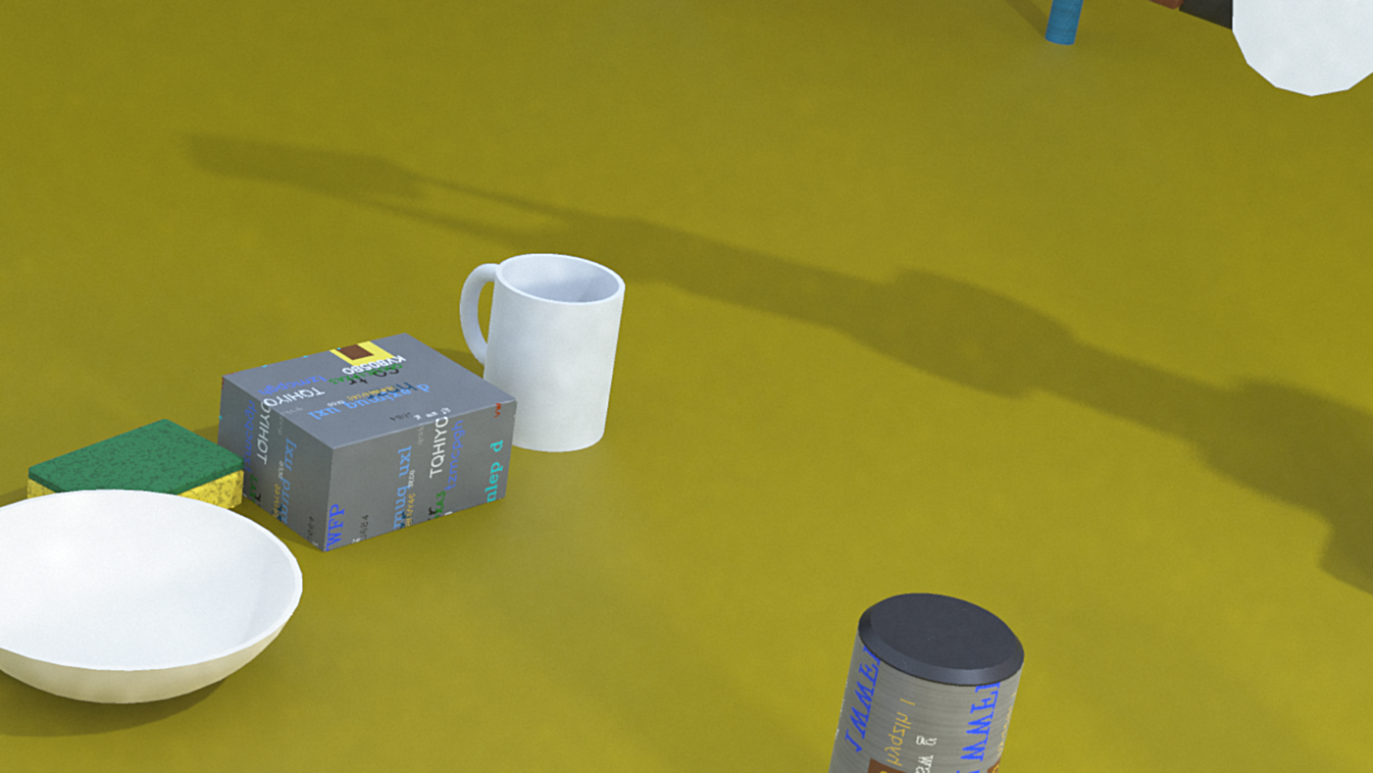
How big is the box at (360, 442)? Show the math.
Real size ≈ 14.2 cm
Edge pixels: (242, 470), (516, 406)
Size in pixels = √((516 - 242)² + (470 - 406)²) = 281 px
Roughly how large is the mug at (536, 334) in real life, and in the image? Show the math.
Real size ≈ 11.1 cm
Edge pixels: (520, 447), (548, 254)
Size in pixels = √((548 - 520)² + (447 - 254)²) = 195 px
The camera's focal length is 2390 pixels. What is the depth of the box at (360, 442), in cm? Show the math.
Depth = focal length × real size / size in pixels = 2390 × 14.2 / 281 = 120.8 cm
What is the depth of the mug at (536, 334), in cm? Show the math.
Depth = focal length × real size / size in pixels = 2390 × 11.1 / 195 = 136.0 cm
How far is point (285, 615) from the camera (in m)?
1.029
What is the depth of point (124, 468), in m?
1.160
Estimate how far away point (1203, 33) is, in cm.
236.0
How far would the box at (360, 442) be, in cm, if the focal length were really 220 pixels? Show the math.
Depth = focal length × real size / size in pixels = 220 × 14.2 / 281 = 11.1 cm
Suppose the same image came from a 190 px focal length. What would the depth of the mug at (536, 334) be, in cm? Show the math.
Depth = focal length × real size / size in pixels = 190 × 11.1 / 195 = 10.8 cm
